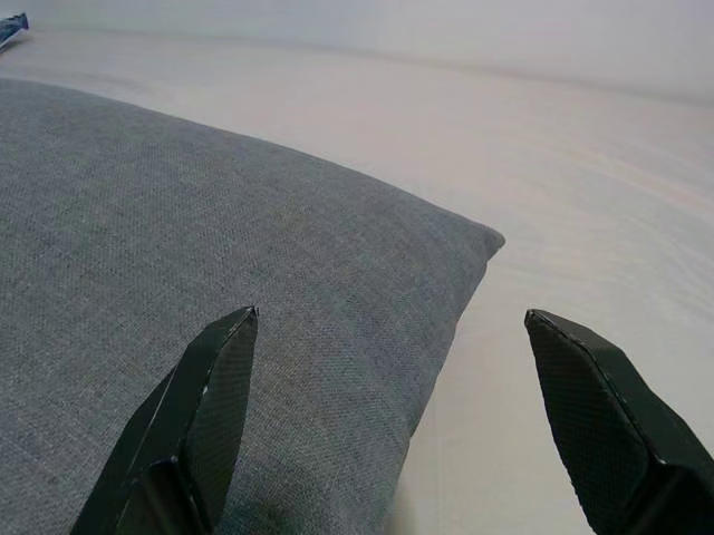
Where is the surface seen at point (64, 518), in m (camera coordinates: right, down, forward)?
(-0.072, 0.063, 0.111)

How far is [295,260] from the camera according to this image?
184mm

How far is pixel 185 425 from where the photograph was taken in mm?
71

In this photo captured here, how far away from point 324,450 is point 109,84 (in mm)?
600

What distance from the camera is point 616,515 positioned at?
0.245ft

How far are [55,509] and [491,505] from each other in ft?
0.59

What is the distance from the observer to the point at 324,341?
0.539 feet

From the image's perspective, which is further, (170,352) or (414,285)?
(414,285)

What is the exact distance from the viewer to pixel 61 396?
13.2 centimetres

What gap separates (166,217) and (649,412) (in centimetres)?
17.1

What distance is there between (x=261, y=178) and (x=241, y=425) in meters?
0.15

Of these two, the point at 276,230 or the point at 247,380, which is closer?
the point at 247,380

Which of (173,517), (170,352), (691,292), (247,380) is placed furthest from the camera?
(691,292)

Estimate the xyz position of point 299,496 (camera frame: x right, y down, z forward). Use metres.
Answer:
(-0.017, 0.069, 0.133)

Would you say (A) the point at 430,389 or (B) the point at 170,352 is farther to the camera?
(A) the point at 430,389

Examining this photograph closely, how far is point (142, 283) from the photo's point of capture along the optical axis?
161 millimetres

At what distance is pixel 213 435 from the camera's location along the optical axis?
0.259 ft

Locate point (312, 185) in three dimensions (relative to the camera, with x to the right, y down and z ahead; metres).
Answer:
(-0.022, -0.039, 0.230)

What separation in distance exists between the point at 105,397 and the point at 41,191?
10.2cm

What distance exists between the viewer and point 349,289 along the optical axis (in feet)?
0.60

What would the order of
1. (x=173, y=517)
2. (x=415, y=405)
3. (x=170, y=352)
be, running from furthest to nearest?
1. (x=415, y=405)
2. (x=170, y=352)
3. (x=173, y=517)

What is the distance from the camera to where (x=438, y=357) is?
0.20 metres

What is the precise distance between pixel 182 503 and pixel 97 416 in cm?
7.5
